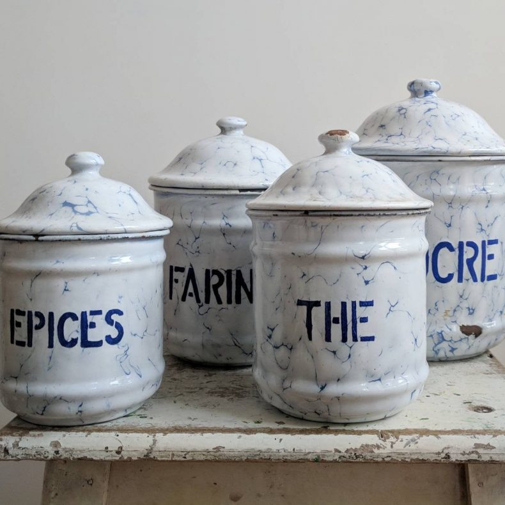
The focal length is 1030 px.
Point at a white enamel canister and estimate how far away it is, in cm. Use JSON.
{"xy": [339, 288], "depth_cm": 60.3}
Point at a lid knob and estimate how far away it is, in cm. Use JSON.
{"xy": [84, 162], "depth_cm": 63.1}
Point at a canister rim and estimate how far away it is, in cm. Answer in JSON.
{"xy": [336, 212], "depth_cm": 59.5}
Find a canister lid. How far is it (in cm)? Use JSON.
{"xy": [339, 182], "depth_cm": 60.9}
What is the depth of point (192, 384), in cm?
71.3
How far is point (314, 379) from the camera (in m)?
0.612
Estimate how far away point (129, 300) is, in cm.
62.2
